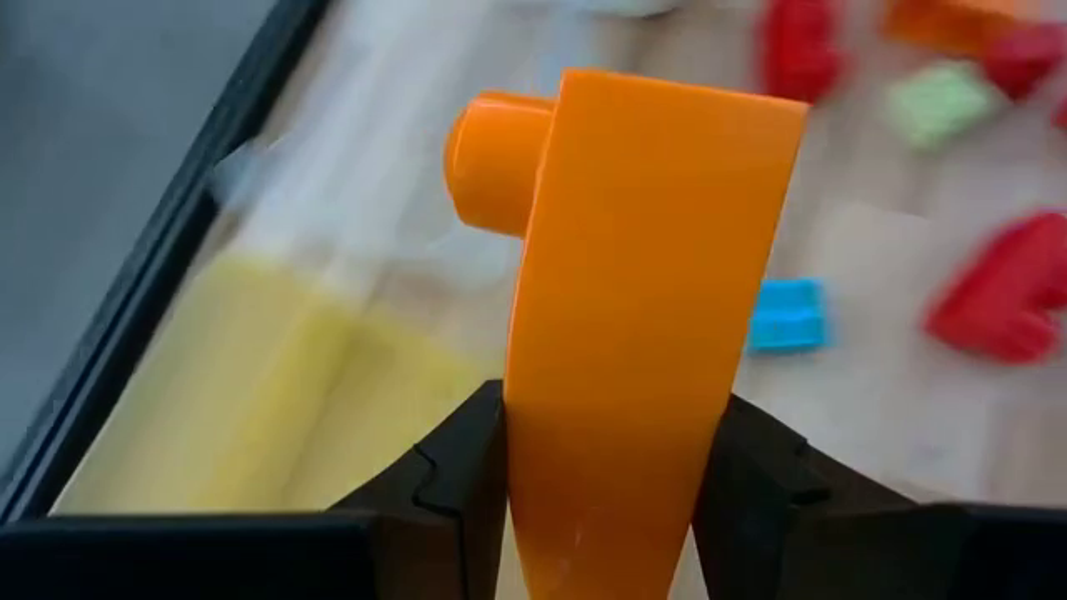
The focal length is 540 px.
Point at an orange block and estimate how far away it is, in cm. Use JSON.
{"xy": [654, 180], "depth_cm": 7.9}
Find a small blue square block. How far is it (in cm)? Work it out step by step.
Position in the image: (787, 325)
Edge pixels: (784, 281), (788, 351)
Size in the image = √((788 - 784)² + (351 - 281)²) = 70 px
True size ≈ 3.3 cm
Distance = focal length · true size / size in the image = 540 · 3.3 / 70 = 25.5 cm
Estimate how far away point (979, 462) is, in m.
0.234
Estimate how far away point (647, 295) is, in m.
0.082
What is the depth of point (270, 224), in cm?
34.9
